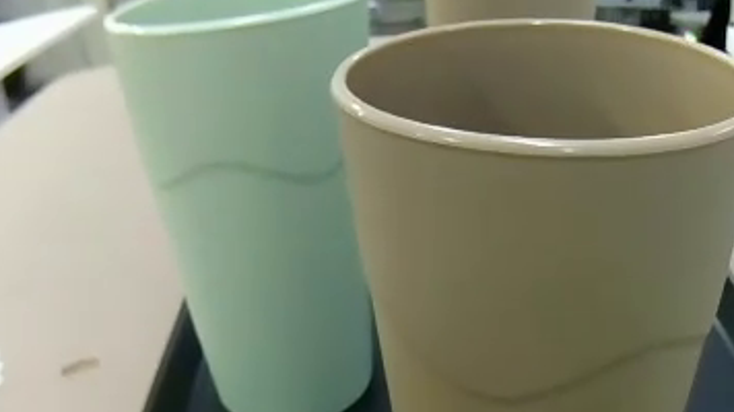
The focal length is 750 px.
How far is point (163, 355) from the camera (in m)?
0.308
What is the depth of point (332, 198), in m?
0.241
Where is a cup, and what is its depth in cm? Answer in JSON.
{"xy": [549, 169], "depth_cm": 11.1}
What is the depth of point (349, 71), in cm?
15.0
